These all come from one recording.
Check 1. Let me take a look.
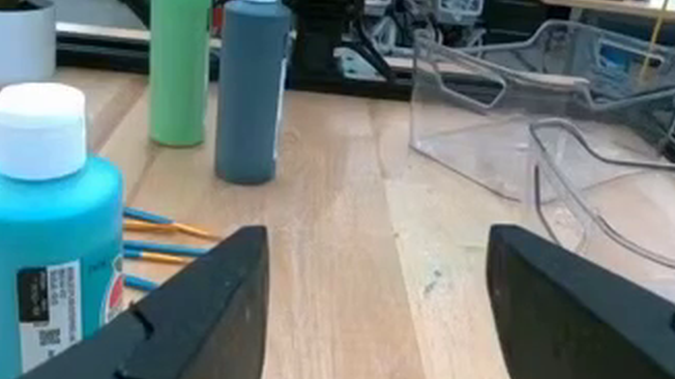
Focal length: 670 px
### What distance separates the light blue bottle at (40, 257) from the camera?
0.194 m

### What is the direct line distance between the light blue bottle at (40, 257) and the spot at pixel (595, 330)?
0.165 m

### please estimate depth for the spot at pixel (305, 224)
0.481 m

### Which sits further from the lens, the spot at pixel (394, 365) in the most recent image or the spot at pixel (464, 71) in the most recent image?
The spot at pixel (464, 71) in the most recent image

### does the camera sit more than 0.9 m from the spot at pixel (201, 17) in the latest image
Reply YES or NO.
NO

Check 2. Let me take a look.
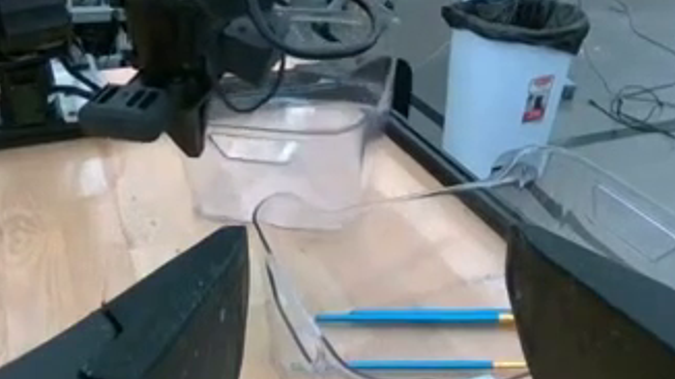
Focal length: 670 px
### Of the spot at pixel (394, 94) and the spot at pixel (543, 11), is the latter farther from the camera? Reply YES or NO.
YES

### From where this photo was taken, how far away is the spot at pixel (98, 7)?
2.173 m

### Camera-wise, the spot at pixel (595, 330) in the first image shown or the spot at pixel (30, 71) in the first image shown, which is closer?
The spot at pixel (595, 330) in the first image shown

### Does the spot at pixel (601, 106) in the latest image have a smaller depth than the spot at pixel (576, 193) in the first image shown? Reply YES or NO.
NO

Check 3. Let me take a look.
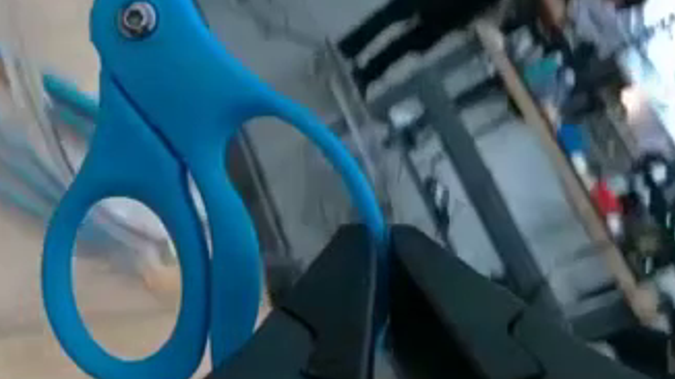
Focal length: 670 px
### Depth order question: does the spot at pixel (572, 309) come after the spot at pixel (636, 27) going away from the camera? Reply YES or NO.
NO

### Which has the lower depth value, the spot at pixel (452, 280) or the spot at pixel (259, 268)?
The spot at pixel (452, 280)

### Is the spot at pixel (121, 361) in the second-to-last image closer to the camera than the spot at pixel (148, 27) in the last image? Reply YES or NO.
YES

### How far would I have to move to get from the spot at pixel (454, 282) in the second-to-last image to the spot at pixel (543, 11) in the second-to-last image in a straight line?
1.948 m

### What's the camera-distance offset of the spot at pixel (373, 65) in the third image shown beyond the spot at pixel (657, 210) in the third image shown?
0.462 m

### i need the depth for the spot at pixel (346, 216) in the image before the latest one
0.594 m

